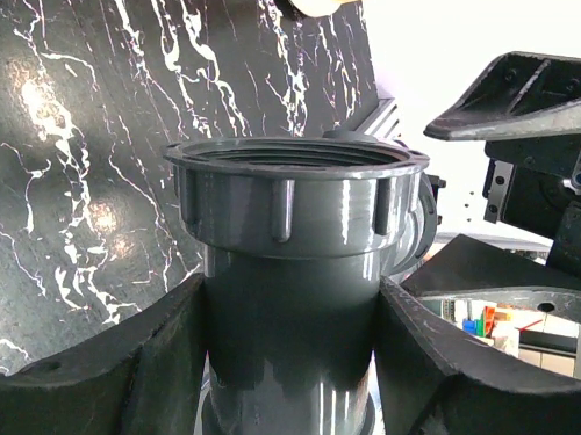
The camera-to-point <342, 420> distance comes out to 13 cm.
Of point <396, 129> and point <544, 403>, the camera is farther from point <396, 129>.
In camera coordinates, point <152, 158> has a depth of 38 cm.
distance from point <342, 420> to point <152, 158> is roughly 31 cm
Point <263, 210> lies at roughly 10 cm from the camera.
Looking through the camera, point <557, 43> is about 69 cm away.
